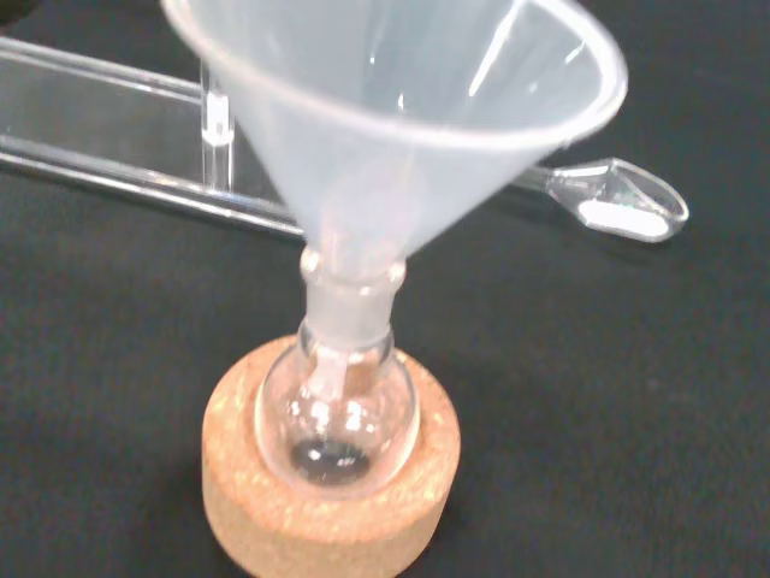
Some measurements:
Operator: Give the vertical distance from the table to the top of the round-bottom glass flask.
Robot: 93 mm
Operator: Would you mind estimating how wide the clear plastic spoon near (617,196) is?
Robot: 38 mm
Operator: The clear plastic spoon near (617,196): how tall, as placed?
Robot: 27 mm
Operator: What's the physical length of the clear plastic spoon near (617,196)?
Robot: 69 mm
